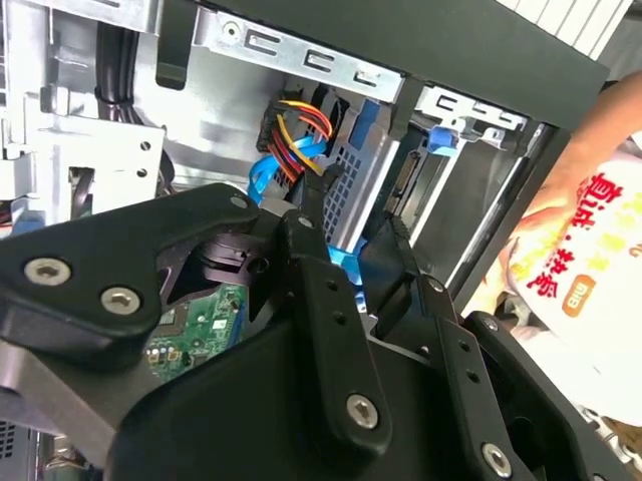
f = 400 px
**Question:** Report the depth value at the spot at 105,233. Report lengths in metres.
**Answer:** 0.076 metres

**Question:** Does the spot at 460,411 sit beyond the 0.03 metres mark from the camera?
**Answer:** yes

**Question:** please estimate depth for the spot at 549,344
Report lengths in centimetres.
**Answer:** 73.1 centimetres

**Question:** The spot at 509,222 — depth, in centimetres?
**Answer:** 25.0 centimetres

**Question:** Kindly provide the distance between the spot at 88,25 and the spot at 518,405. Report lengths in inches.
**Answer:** 11.2 inches

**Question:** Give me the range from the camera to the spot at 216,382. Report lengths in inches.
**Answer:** 2.5 inches

